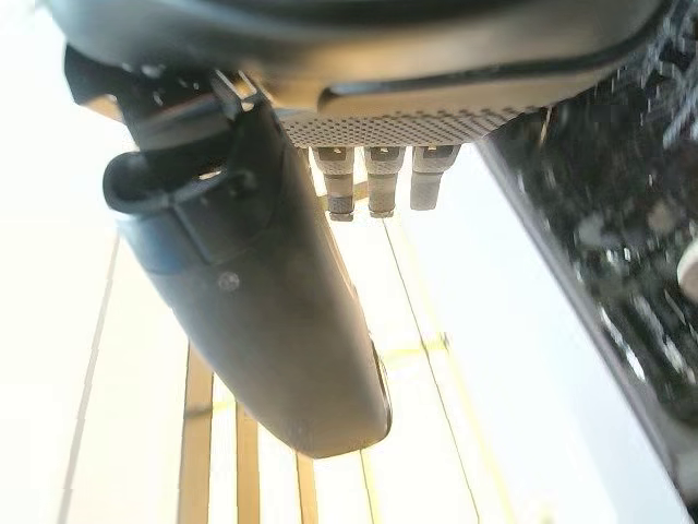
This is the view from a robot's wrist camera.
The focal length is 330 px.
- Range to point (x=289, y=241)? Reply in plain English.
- The distance between the lens and point (x=289, y=241) is 57 millimetres.
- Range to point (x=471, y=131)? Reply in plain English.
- The distance between the lens and point (x=471, y=131) is 74 millimetres.
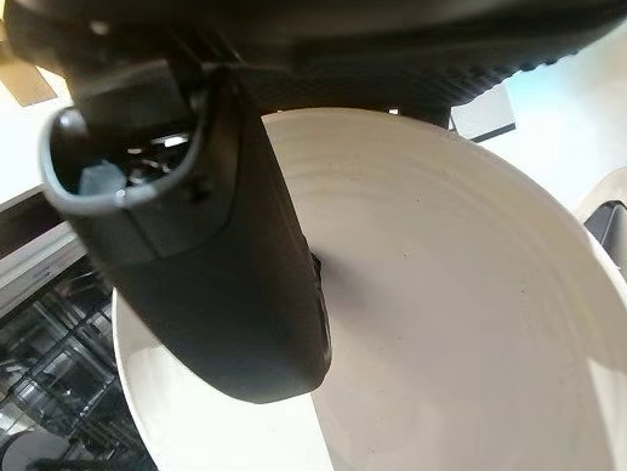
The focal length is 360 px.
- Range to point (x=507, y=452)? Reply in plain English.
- The distance between the lens and point (x=507, y=452) is 124 millimetres.
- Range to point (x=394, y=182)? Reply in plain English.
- The distance between the lens and point (x=394, y=182) is 118 millimetres.
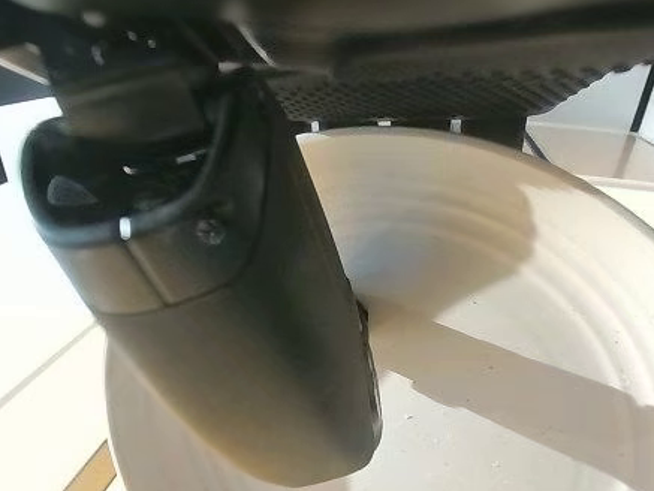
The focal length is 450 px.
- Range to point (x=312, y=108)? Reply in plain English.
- The distance between the lens and point (x=312, y=108) is 101 millimetres.
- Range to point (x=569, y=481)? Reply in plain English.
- The distance between the lens and point (x=569, y=481) is 125 millimetres.
